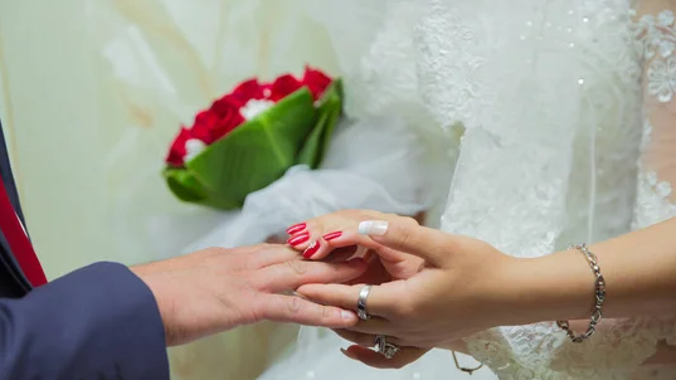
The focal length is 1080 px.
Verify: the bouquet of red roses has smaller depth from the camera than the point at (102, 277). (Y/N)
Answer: N
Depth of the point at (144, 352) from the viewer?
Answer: 74.1 centimetres
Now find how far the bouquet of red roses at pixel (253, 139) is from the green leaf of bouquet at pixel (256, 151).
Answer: 1.5 centimetres
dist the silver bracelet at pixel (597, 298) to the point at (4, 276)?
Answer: 44.5 centimetres
